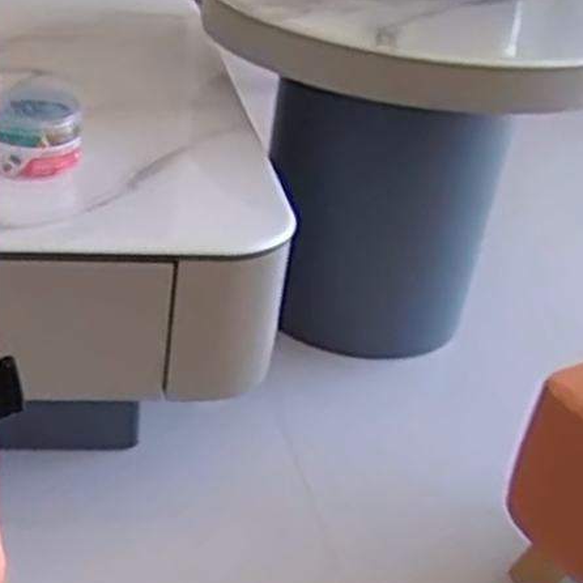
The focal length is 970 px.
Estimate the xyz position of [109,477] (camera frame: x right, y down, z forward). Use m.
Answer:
(-0.322, 0.330, 1.689)

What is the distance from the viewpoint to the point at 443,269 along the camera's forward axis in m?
1.36

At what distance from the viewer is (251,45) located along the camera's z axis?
116.2cm

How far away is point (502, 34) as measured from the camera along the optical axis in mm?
1317

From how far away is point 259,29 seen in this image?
116.0 cm

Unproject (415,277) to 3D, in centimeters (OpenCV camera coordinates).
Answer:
(16.3, -1.8, 136.9)

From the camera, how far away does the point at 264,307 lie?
958mm

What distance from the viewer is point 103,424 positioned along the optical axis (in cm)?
109.1

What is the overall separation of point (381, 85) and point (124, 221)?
396 millimetres

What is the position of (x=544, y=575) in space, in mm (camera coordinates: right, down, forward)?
(241, 278, 997)

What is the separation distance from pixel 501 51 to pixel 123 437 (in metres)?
0.69

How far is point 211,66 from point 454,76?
0.37 metres

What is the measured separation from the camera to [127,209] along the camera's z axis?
128.4cm

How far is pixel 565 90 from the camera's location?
1.19m

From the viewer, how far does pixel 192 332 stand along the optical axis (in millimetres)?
931
